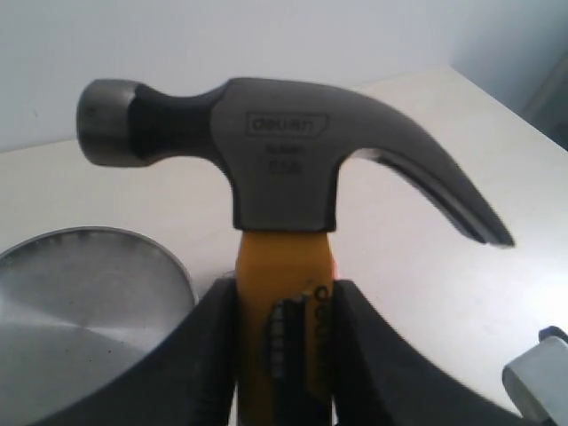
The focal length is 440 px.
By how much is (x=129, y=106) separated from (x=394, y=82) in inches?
33.47

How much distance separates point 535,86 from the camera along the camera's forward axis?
4.186ft

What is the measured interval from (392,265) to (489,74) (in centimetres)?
74.0

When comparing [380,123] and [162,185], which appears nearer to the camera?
[380,123]

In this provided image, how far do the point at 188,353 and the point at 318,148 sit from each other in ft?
0.159

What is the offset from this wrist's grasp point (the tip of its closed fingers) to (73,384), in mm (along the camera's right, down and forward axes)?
(-171, 123, 237)

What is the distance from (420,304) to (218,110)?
0.463m

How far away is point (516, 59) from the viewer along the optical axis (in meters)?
1.080

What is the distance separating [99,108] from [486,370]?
19.22 inches

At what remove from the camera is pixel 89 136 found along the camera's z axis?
95 millimetres

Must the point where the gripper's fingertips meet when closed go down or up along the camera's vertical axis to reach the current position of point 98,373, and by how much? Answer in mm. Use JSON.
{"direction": "down", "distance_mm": 118}

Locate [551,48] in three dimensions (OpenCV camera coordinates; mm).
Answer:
(694, -374, 1139)

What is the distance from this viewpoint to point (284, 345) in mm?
100

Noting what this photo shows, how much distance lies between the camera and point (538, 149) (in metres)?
0.821

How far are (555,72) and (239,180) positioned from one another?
142.2 centimetres

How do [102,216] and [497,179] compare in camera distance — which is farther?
[497,179]

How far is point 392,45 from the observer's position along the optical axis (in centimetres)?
77.4

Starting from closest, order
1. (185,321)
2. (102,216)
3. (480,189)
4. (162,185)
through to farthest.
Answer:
(185,321) → (102,216) → (162,185) → (480,189)

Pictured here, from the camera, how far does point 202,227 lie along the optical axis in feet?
1.657

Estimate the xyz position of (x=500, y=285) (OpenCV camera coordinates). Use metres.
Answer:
(0.274, 0.115, 0.552)

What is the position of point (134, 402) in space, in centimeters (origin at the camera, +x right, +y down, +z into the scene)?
(-2.1, 3.0, 6.3)

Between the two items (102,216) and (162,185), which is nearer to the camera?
(102,216)

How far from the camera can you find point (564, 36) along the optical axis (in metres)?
1.126

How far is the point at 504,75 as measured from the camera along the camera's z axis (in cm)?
111.2

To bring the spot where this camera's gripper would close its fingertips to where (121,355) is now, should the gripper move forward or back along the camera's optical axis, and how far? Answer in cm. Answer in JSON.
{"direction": "forward", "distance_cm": 26.2}

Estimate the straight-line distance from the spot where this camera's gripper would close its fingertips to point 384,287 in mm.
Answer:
411

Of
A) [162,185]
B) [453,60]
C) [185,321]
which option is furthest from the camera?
[453,60]
